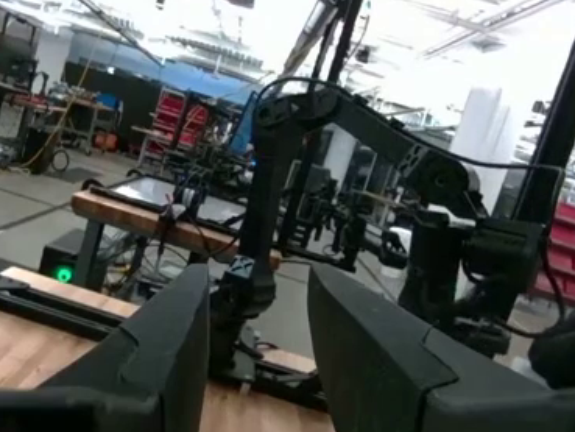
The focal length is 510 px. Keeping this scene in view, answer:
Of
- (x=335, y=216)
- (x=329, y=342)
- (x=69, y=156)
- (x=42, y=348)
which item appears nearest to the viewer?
(x=329, y=342)

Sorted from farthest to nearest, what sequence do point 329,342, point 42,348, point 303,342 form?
point 303,342 → point 42,348 → point 329,342

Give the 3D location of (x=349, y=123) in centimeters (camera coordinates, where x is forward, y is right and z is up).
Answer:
(67.0, 7.8, 12.0)

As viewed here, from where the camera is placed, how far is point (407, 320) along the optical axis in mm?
83

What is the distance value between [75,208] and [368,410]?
1765mm

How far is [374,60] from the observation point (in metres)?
5.398

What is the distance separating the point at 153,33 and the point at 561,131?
5.406 m

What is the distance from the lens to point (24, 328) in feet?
2.268

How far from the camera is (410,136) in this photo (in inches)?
25.33

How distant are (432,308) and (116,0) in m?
5.726

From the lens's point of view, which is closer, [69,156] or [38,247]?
[38,247]

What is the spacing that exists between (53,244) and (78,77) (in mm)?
4165

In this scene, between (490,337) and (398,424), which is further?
(490,337)

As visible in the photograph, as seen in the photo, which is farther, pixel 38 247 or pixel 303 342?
pixel 38 247

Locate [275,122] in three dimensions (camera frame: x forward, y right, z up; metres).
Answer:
(0.709, -0.020, 0.131)

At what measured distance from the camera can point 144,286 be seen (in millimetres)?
2719

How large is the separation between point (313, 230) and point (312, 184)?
293 millimetres

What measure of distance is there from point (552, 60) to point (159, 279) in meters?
3.783

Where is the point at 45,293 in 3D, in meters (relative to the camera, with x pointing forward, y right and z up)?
(0.790, -0.399, -0.129)

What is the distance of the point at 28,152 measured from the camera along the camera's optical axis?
543.3 cm

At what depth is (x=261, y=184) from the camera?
2.415 feet

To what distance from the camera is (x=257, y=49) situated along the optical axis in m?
5.481

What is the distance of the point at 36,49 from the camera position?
5.415m
